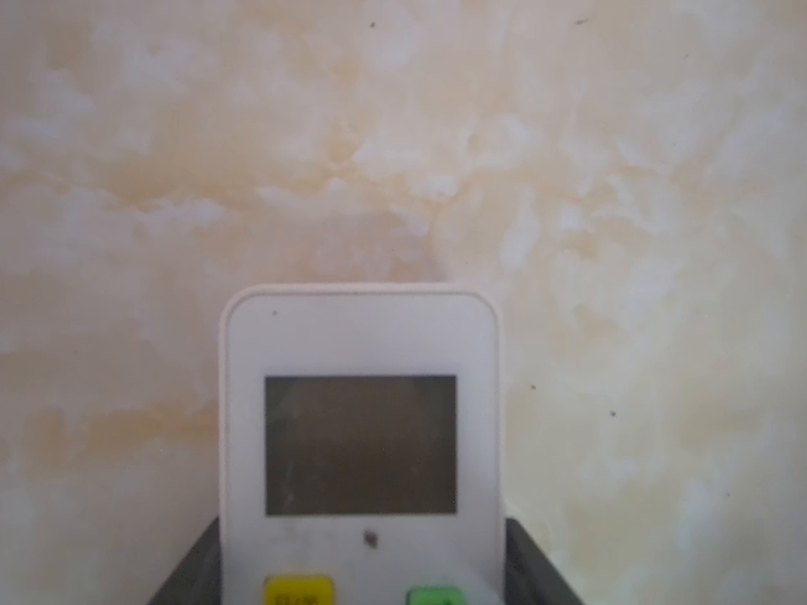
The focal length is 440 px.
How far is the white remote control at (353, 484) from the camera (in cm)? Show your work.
True size ~ 5.2 cm
Opposite edges: (220, 484), (500, 484)
Size in the image = 500 - 220 = 280 px
Depth = focal length * true size / size in the image = 440 * 5.2 / 280 = 8.2 cm
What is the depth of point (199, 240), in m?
0.097
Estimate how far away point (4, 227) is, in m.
0.092
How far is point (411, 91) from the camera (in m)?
0.102
